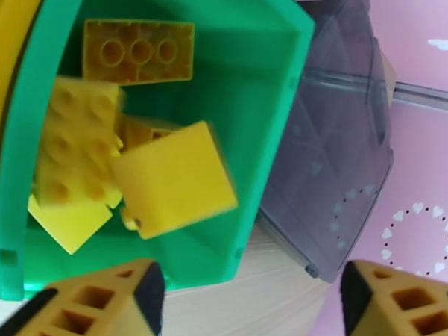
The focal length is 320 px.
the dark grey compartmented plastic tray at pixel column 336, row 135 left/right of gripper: right
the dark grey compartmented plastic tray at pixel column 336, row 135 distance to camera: 24.8 cm
